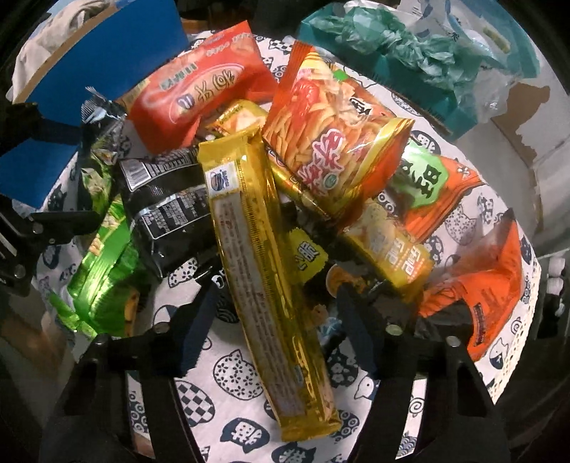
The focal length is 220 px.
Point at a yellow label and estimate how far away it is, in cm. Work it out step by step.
Location: (311, 258)
Opposite edges: (303, 230), (316, 274)
Apparent size = √((316 - 303)² + (274 - 230)²) = 46 px
Actual size ≈ 2.9 cm
Distance = focal length · actual size / apparent size = 220 · 2.9 / 46 = 13.9 cm
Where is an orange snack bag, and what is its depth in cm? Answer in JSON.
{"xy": [226, 69], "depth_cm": 14.1}
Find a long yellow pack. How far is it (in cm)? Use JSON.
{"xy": [271, 307], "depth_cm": 10.6}
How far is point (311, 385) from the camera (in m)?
0.100
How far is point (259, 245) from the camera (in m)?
0.109
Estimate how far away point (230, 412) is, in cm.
12.2
